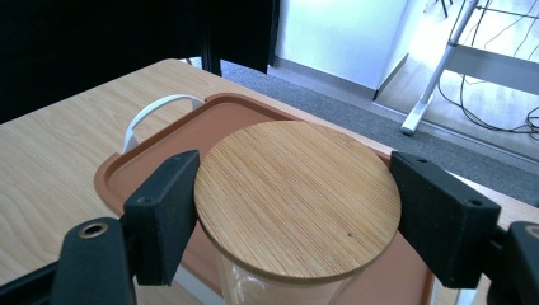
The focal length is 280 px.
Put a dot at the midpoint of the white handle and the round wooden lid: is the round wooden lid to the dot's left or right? Right
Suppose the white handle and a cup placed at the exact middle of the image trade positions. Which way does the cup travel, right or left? Left
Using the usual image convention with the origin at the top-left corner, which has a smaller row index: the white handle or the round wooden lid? The white handle
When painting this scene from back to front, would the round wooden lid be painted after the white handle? Yes
